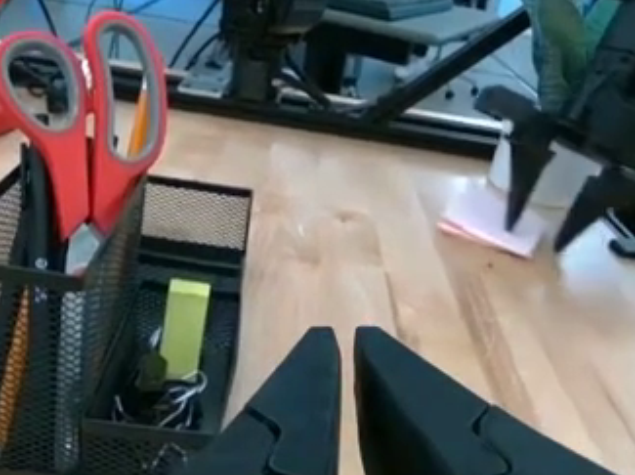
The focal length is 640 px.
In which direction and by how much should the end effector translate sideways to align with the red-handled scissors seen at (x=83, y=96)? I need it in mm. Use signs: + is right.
-94
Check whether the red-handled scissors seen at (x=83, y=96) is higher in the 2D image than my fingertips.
yes
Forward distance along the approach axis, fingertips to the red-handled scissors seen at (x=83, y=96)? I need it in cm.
17.2
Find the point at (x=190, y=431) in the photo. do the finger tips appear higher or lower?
higher
